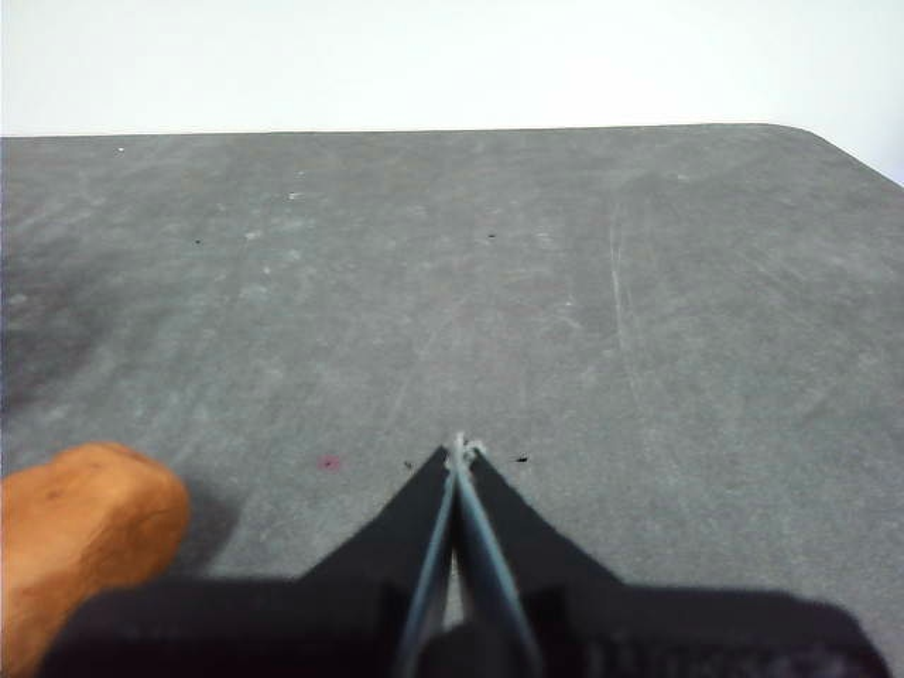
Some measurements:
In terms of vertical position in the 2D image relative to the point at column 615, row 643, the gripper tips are further up.
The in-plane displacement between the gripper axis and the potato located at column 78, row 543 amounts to 11.9 centimeters to the left and 5.9 centimeters down.
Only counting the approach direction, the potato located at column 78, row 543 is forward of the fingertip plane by 4.7 centimeters.
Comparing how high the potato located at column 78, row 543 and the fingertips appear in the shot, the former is lower.
